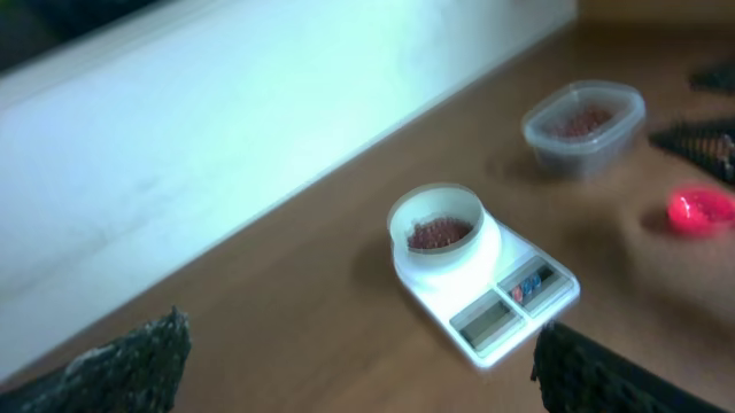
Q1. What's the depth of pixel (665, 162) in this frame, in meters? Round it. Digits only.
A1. 0.54

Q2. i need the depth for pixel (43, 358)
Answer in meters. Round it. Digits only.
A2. 0.64

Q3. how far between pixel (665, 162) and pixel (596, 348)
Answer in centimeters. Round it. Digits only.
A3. 61

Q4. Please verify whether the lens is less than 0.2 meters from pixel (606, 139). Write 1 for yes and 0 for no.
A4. 0

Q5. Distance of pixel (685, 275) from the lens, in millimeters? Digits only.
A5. 408

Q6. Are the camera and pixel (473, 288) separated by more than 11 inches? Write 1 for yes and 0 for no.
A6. 1

